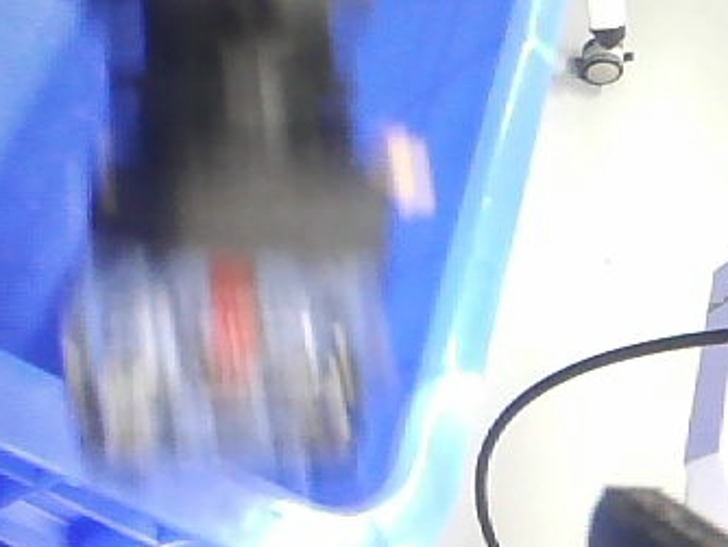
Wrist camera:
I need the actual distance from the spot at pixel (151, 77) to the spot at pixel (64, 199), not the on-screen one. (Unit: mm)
237 millimeters

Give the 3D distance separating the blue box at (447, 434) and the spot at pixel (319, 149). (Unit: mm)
100 millimeters

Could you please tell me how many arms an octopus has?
An octopus has eight arms.

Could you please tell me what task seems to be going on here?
A gripper seems to be reaching into a container, perhaps to pick something up or put it down.

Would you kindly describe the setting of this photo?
It shows a blue plastic bin above a pale, whitish floor, in what looks like a bright indoor space.

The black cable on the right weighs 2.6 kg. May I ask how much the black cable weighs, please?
The black cable weighs 2.6 kg.

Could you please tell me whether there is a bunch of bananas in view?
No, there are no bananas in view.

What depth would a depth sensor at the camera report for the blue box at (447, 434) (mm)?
207 millimeters

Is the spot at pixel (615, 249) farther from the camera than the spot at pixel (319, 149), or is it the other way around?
The spot at pixel (615, 249)

